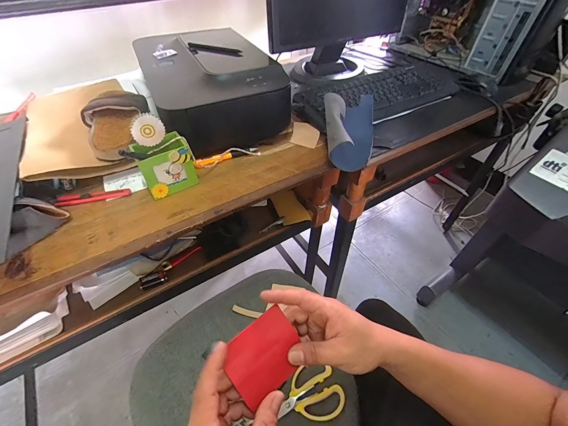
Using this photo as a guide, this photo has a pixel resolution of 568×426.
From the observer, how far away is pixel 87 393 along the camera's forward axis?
3.010ft

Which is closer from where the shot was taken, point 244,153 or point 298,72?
point 244,153

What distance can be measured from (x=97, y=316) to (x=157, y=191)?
0.262 m

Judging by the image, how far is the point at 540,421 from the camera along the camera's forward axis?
281 mm

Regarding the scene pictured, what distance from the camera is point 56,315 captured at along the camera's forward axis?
47.8 centimetres

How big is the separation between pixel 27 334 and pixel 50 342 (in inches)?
1.46

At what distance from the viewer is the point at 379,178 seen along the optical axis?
29.71 inches

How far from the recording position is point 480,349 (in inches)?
40.22

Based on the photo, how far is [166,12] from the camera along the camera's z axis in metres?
1.558

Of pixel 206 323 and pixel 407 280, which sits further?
pixel 407 280

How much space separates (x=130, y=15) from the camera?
1.556 metres

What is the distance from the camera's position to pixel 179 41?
0.622 metres

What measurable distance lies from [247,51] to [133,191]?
37.4cm

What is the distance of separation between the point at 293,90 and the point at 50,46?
1669mm

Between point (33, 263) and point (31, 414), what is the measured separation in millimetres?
613

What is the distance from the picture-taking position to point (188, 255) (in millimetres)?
563

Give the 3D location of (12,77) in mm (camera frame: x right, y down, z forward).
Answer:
(-1527, -761, 1516)

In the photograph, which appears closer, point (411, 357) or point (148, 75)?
point (411, 357)

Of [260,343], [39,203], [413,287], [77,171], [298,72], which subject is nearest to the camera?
[260,343]

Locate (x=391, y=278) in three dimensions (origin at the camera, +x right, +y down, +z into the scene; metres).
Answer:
(0.481, 0.291, 1.204)

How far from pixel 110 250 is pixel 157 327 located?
831 mm

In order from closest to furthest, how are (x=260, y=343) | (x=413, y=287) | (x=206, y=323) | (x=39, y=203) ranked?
1. (x=260, y=343)
2. (x=39, y=203)
3. (x=206, y=323)
4. (x=413, y=287)

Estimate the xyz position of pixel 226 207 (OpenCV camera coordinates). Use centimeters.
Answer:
(-9.4, -0.9, 43.6)
